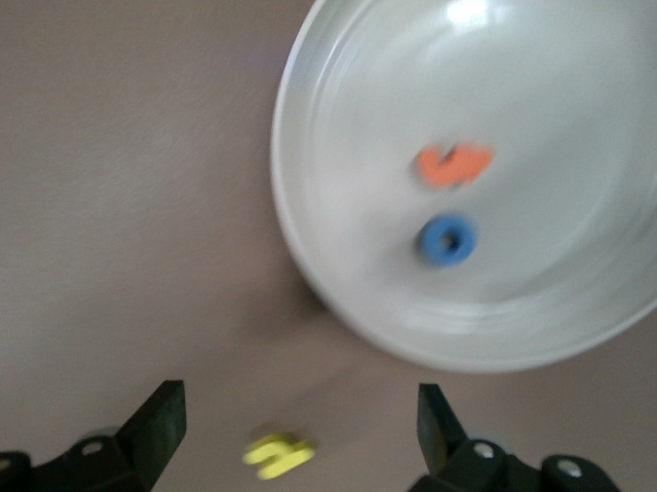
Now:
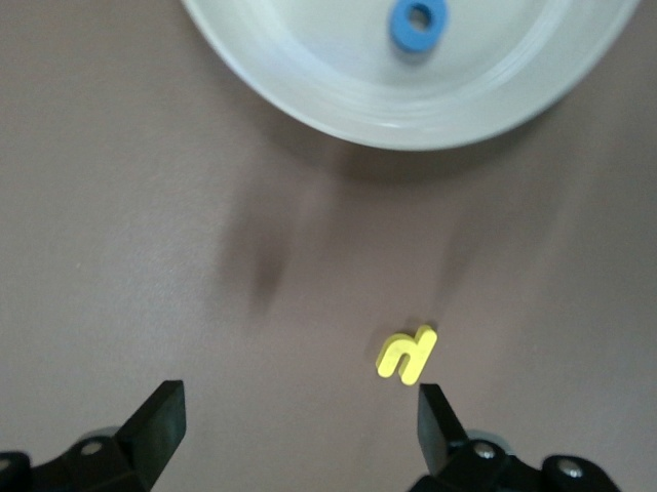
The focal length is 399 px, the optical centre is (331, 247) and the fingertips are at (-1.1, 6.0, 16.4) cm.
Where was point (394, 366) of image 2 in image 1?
[259, 460]
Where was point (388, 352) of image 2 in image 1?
[263, 447]
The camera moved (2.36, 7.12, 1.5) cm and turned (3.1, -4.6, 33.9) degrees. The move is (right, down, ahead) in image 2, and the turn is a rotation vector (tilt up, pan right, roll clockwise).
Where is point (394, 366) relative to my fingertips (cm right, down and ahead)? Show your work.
In image 1: (259, 460)
Lens distortion: small
Corrected for the turn = (259, 460) rotated by (-3.1, 4.6, -33.9) degrees = (429, 483)
Parallax in y = 483 - 366 = 117 px
Pixels from centre = 483 - 247 = 236 px
Depth = (focal length · move down - pixels from centre · move ahead) / parallax = (399 · 7.12 - 236 · 1.5) / 117 = (2840.88 - 354) / 117 = 2486.88 / 117 = 21.3 cm
Right of the camera = (x - centre x) · depth / focal length = (394 - 331) · 21.3 / 399 = 3.4 cm
Down from the camera = (y - centre y) · depth / focal length = (366 - 247) · 21.3 / 399 = 6.4 cm
Offset = (right, down, depth) - fingertips = (3.4, 6.4, 21.3) - (-1.1, 6.0, 16.4) = (4.5, 0.4, 4.9) cm
Between the fingers? no
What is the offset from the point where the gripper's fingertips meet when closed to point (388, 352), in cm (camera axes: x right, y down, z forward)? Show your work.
In image 1: (263, 447)
Lens distortion: small
Corrected for the turn = (263, 447) rotated by (-3.1, 4.6, -33.9) degrees = (425, 469)
Parallax in y = 469 - 352 = 117 px
Pixels from centre = 469 - 247 = 222 px
Depth = (focal length · move down - pixels from centre · move ahead) / parallax = (399 · 7.12 - 222 · 1.5) / 117 = (2840.88 - 333) / 117 = 2507.88 / 117 = 21.4 cm
Right of the camera = (x - centre x) · depth / focal length = (388 - 331) · 21.4 / 399 = 3.1 cm
Down from the camera = (y - centre y) · depth / focal length = (352 - 247) · 21.4 / 399 = 5.6 cm
Offset = (right, down, depth) - fingertips = (3.1, 5.6, 21.4) - (-1.1, 6.0, 16.4) = (4.2, -0.4, 5.0) cm
Between the fingers? no
